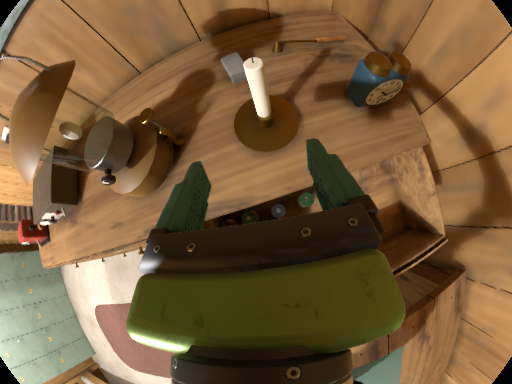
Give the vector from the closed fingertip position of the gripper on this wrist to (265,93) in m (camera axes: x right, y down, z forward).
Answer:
(0.013, -0.101, 0.058)

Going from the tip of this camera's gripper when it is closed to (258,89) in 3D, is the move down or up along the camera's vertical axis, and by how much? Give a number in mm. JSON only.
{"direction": "up", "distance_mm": 99}

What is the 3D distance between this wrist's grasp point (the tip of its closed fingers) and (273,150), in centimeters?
15.2

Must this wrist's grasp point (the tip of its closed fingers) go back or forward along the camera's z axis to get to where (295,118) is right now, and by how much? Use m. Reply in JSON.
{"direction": "forward", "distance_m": 0.143}

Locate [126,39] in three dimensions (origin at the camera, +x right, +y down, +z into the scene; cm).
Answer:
(-32.6, -38.3, 26.2)

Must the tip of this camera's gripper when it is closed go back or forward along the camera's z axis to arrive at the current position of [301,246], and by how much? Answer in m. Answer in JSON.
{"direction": "back", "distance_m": 0.095}

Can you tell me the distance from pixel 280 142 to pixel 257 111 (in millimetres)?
66

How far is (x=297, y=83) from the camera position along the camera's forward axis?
310mm

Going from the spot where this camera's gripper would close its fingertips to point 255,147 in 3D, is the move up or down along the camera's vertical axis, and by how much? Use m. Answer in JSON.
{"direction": "up", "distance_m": 0.050}

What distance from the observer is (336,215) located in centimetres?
6.3

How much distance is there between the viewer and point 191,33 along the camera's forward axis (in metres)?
0.34

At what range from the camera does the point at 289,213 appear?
0.46 m

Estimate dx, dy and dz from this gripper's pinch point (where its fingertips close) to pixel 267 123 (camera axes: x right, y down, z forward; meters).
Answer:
(0.019, -0.086, 0.128)

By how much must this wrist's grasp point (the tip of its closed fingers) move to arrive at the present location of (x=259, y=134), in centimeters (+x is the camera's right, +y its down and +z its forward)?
(0.6, -7.3, 14.6)

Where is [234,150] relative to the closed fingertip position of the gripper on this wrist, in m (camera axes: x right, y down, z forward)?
(-0.037, -0.049, 0.161)

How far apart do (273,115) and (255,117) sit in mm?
29

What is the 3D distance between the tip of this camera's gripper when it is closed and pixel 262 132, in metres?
0.17

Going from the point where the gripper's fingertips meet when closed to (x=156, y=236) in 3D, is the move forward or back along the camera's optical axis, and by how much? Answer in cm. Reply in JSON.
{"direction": "back", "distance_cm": 7.8}

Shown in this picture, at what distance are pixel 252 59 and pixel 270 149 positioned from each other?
0.16m

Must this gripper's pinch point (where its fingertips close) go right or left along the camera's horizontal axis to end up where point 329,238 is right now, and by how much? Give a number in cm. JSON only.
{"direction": "right", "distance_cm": 2.5}
